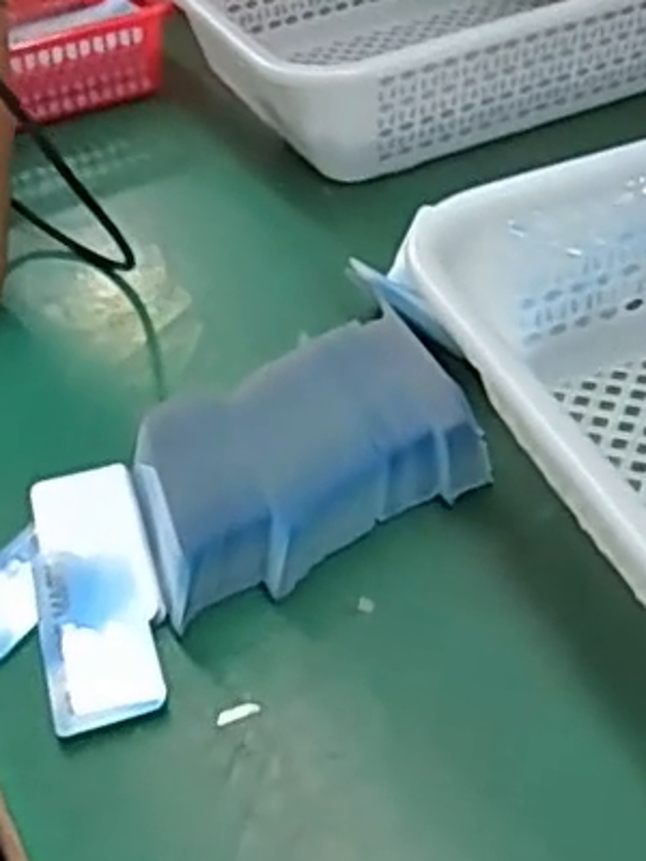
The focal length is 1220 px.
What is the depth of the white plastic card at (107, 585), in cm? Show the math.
Opposite edges: (77, 472), (117, 725)
Real size ≈ 9.2 cm
Size in the image = √((117 - 77)² + (725 - 472)²) = 256 px
Depth = focal length × real size / size in the image = 1220 × 9.2 / 256 = 43.8 cm
